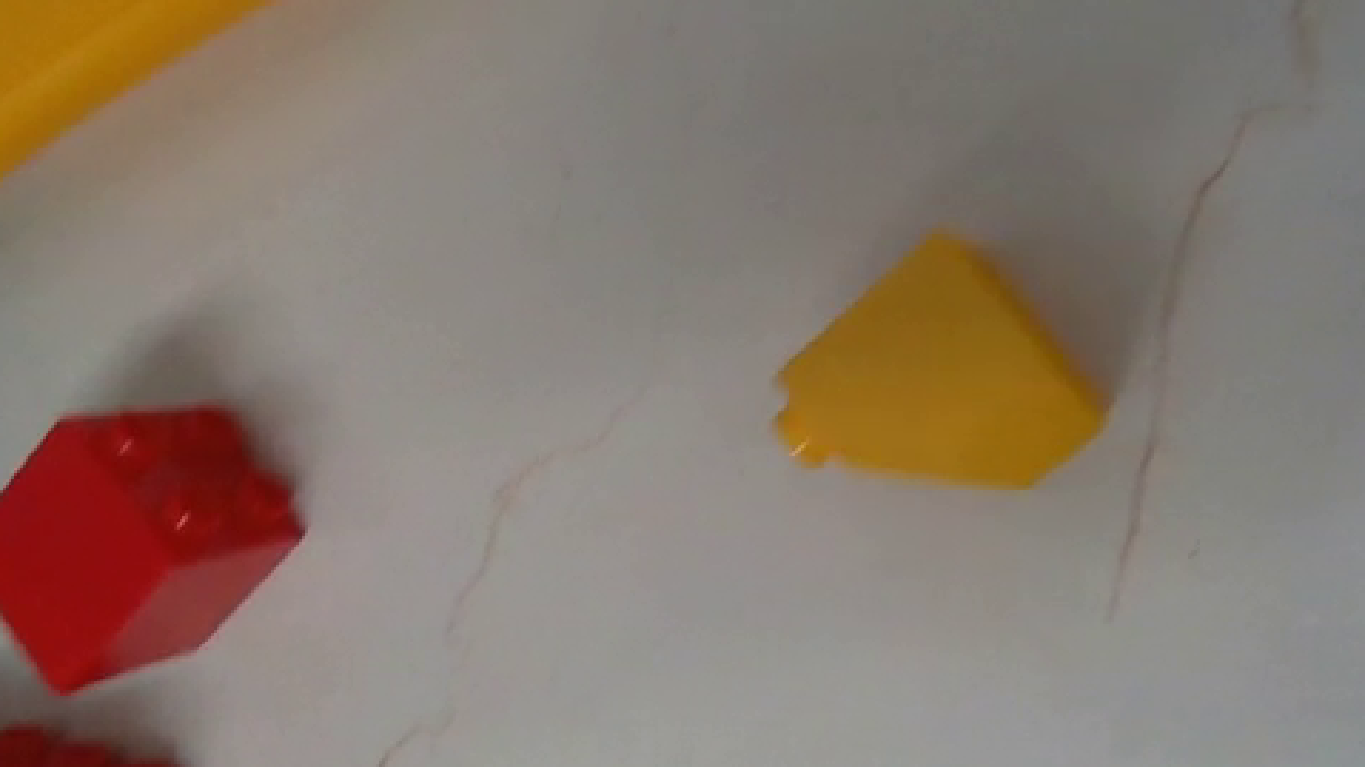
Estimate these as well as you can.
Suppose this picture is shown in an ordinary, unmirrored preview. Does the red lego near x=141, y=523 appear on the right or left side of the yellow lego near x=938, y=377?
left
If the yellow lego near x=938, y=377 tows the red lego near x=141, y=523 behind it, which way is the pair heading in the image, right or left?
right
